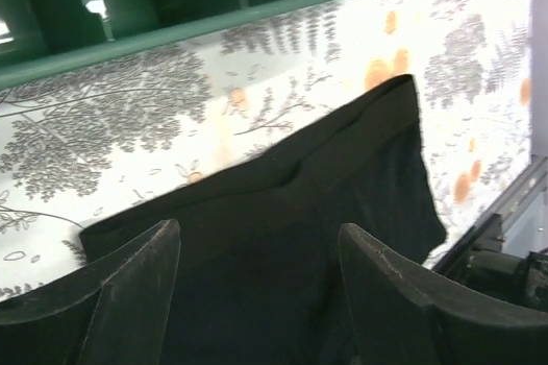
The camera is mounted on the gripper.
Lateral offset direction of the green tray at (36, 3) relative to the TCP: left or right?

left

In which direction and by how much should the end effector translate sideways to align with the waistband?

left 0.4 centimeters

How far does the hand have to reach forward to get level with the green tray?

approximately 8.8 centimeters

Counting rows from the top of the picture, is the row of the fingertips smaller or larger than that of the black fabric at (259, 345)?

smaller

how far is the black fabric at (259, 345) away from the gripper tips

approximately 18.7 centimeters

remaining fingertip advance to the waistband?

approximately 9.0 centimeters

